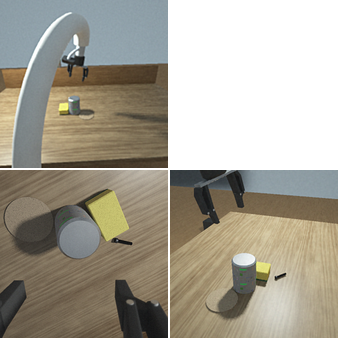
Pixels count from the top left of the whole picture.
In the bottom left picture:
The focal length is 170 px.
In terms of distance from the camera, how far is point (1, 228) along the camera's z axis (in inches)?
13.93

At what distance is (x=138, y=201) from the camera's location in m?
0.38

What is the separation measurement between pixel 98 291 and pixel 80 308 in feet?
0.24

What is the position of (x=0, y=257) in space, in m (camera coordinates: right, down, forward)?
(-0.182, 0.007, 0.381)

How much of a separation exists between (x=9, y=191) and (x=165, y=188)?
0.33m

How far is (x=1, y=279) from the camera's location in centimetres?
40.5

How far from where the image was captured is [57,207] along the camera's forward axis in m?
0.35

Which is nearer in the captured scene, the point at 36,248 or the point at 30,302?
the point at 36,248

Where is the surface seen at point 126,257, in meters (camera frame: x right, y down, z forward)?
(0.110, 0.008, 0.441)

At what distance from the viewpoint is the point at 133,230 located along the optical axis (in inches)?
16.20

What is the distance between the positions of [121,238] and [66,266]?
152 mm

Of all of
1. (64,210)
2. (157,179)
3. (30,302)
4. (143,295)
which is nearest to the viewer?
(64,210)

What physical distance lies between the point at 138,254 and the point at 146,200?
0.448ft

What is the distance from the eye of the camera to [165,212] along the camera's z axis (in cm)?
40.5

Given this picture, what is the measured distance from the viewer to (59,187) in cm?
33.9

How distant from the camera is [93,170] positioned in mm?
336

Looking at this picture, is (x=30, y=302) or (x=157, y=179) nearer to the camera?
(x=157, y=179)
